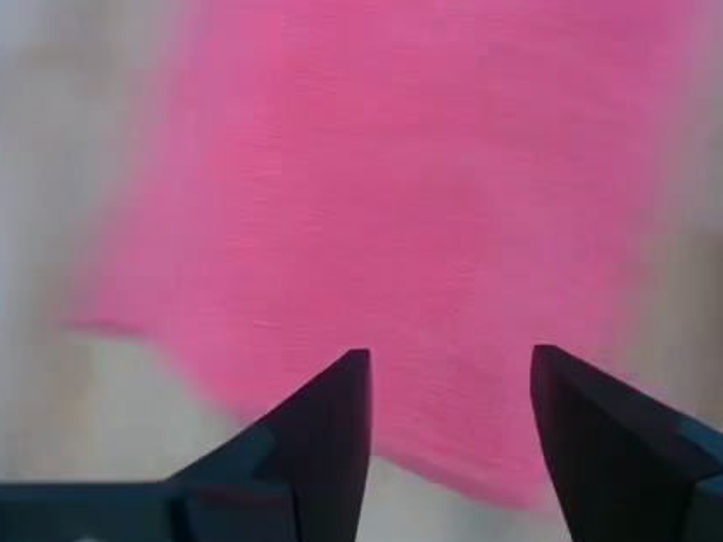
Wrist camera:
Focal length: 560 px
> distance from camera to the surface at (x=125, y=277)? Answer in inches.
roughly 7.9 in
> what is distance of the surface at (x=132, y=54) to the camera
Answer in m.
roughly 0.198 m
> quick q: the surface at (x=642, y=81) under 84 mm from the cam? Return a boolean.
false
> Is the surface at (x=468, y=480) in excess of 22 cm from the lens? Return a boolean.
false
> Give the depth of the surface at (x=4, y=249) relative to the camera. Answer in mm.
roughly 215 mm
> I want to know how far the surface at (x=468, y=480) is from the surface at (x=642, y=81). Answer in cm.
roughly 12.7 cm
